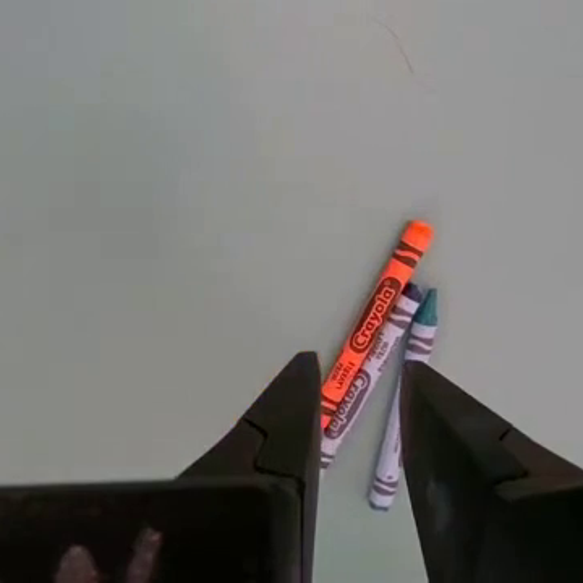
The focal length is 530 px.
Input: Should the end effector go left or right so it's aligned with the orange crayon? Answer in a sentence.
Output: To grasp the orange crayon, the jaws have to slide right.
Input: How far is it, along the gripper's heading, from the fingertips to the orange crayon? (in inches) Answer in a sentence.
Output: Along the tool axis, the orange crayon sits beyond the tool tip by 3.2 inches.
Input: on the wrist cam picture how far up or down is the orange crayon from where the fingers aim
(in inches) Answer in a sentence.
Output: To bring the jaws onto the orange crayon vertically in the wrist view, the gripper should travel 0.4 inches up.
